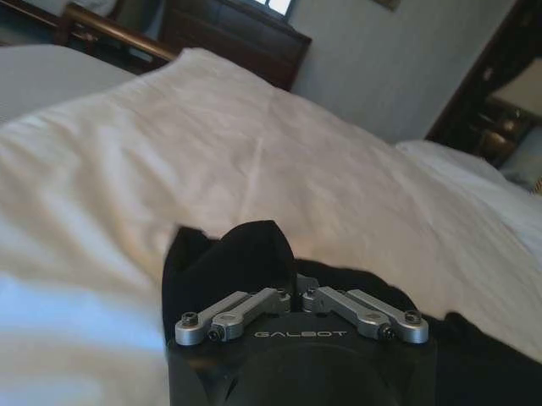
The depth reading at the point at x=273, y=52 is 272 cm.
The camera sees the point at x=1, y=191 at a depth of 26 cm.
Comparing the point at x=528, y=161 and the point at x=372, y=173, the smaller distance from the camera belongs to the point at x=372, y=173.
